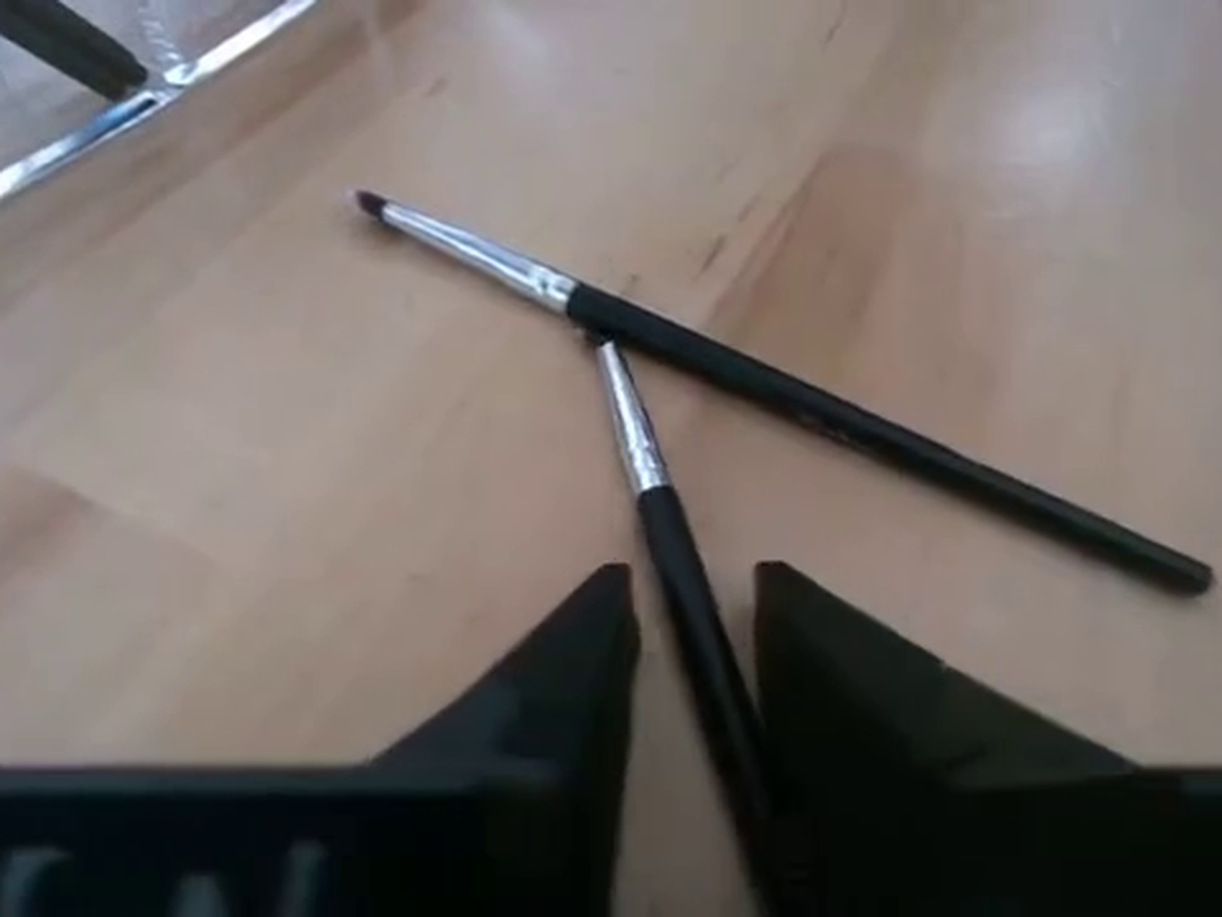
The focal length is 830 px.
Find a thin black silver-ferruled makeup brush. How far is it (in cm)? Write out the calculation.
Pixel: (609, 317)
Edges: (360, 205), (1211, 585)
Apparent size = sqrt((1211 - 360)^2 + (585 - 205)^2) = 932 px
Actual size: about 14.0 cm
Distance from the camera = focal length * actual size / apparent size = 830 * 14.0 / 932 = 12.5 cm
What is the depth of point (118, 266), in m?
0.14
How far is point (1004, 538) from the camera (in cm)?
11.1
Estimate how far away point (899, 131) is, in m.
0.16
